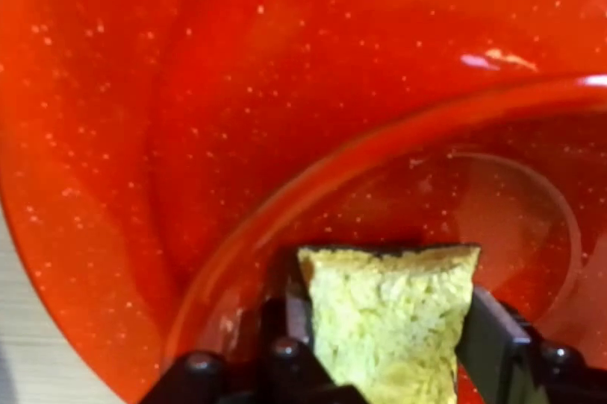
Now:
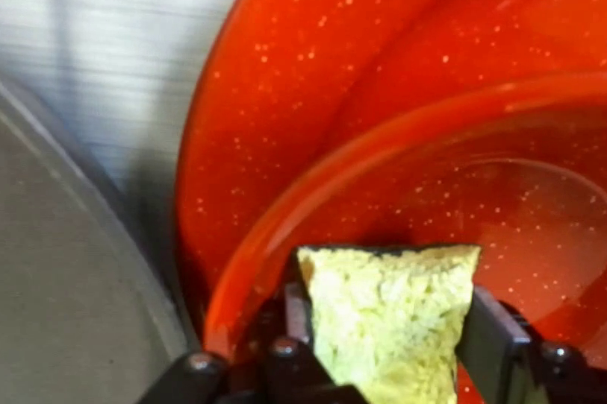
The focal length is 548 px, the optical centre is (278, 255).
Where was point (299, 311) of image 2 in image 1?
moved
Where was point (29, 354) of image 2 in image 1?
out of view
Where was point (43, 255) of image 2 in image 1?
out of view
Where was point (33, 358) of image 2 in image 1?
out of view
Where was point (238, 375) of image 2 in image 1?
on the gripper
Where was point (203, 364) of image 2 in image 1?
on the gripper
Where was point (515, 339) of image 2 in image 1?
on the gripper
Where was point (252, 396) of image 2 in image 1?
on the gripper
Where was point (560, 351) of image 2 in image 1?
on the gripper
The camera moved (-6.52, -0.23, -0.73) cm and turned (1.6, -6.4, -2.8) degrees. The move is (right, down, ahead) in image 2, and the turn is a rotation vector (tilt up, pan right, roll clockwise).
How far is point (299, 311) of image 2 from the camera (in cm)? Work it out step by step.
Match in image 1: it moved, so can't triangulate
Estimated depth ≈ 14.6 cm
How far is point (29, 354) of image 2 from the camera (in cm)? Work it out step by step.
Match in image 1: out of view, so can't triangulate
Estimated depth ≈ 22.9 cm
